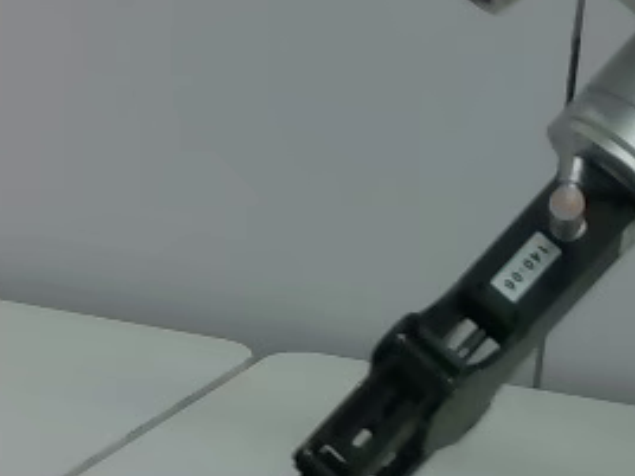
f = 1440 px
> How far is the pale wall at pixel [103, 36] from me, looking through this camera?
~92.5 cm
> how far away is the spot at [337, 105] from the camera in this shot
~88.7 cm
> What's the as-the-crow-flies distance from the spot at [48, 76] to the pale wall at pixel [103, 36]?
~4.8 cm
